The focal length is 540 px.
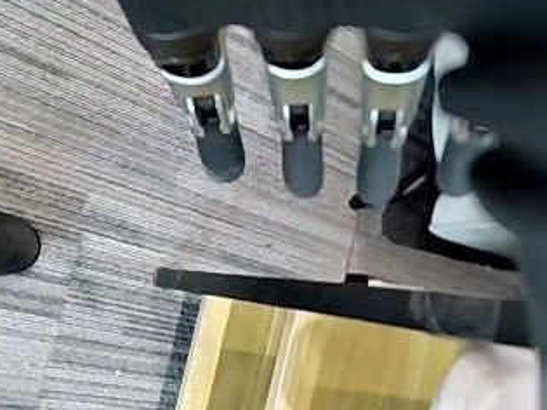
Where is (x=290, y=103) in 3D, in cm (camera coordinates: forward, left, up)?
(16.8, -0.6, 2.9)

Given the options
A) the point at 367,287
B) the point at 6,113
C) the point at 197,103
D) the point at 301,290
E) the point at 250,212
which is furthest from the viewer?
the point at 250,212

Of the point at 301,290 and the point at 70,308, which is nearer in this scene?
the point at 301,290

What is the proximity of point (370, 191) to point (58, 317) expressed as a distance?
1.718 feet

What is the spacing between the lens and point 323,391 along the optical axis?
427mm

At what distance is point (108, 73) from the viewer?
0.653 m

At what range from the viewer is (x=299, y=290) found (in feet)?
1.216

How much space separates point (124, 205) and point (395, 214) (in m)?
0.364

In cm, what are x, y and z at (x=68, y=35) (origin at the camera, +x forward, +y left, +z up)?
(63.9, 20.3, 16.8)

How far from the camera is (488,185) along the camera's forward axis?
6.5cm

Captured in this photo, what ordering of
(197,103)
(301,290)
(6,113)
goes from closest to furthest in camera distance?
(197,103) < (301,290) < (6,113)

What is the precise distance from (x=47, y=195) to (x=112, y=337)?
0.537ft

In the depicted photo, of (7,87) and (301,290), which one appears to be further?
(7,87)

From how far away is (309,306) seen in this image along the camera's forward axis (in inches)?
14.02

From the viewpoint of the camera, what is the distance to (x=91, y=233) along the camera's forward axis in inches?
24.97

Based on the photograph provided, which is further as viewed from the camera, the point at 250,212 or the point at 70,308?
the point at 250,212

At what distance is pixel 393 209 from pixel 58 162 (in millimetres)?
424

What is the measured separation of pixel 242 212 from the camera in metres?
0.708

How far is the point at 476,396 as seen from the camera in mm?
220

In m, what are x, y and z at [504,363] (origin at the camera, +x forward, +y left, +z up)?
(0.230, -0.105, -0.073)

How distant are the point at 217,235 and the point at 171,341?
0.452 ft

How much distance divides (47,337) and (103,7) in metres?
0.352

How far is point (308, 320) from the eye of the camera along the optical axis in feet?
1.384
